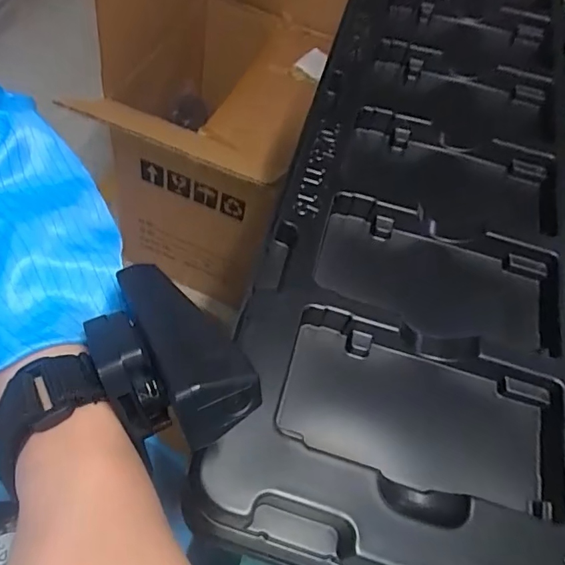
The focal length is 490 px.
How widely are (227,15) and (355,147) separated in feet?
2.995

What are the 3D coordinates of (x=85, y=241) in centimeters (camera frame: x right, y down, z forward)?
(-8.5, -1.6, 20.3)

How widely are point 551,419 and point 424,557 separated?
0.108 metres

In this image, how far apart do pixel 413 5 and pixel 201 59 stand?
34.01 inches

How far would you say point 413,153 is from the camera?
37.2 cm

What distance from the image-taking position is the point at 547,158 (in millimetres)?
360

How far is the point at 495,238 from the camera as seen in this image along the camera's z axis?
0.314 meters

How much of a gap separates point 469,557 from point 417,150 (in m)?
0.269

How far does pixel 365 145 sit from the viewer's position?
14.73 inches

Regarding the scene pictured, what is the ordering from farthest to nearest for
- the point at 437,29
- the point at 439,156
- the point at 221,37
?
the point at 221,37 > the point at 437,29 > the point at 439,156

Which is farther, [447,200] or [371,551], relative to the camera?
[447,200]

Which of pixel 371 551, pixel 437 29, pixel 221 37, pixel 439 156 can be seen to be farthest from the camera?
pixel 221 37

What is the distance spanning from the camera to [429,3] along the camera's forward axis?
18.53 inches

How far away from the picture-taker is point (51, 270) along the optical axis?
187mm

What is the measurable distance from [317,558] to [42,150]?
0.219 metres

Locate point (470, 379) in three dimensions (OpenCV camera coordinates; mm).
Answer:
(96, 54, 264)

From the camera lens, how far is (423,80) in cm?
42.8

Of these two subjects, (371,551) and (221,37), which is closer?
(371,551)

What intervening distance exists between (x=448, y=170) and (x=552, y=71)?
0.115 meters

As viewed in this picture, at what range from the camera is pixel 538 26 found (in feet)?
1.561

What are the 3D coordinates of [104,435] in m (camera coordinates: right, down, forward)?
(-0.057, 0.049, 0.143)

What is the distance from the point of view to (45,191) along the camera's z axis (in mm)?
212
